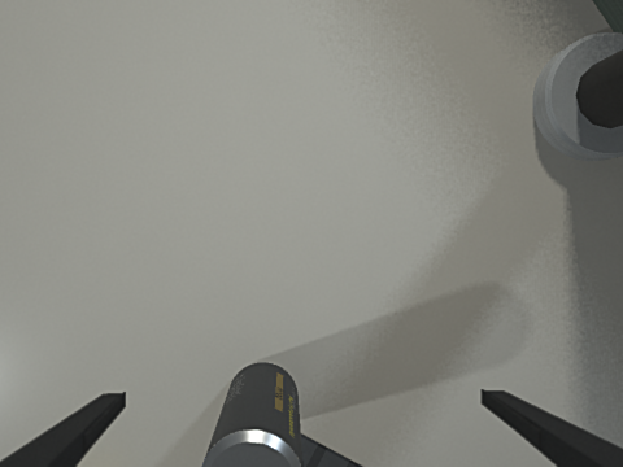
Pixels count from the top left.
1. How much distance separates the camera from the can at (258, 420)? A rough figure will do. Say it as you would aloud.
Two hundred sixty-five millimetres.
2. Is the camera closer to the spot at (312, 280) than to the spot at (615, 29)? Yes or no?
Yes.
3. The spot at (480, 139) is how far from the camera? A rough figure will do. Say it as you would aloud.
Three hundred eighty-eight millimetres.
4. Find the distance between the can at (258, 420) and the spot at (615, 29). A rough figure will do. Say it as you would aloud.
Five hundred sixty-eight millimetres.
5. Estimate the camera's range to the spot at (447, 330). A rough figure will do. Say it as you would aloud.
Three hundred ninety millimetres.
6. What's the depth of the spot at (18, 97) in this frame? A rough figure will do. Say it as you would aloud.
Three hundred seventy millimetres.
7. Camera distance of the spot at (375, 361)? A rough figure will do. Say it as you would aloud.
Three hundred eighty-seven millimetres.
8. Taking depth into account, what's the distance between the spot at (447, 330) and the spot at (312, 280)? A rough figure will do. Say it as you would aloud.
One hundred nine millimetres.
